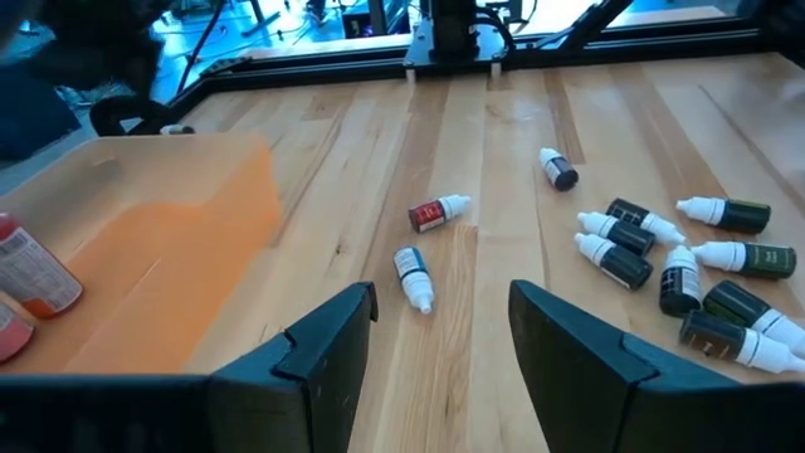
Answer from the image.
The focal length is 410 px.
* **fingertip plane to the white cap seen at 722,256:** 121 millimetres
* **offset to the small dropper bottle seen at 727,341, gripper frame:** right 146 millimetres, down 62 millimetres, forward 69 millimetres
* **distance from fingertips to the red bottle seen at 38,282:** 309 millimetres
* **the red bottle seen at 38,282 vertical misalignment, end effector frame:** down 72 millimetres
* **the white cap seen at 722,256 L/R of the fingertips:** right
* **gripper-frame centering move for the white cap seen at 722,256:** right 176 millimetres, down 39 millimetres
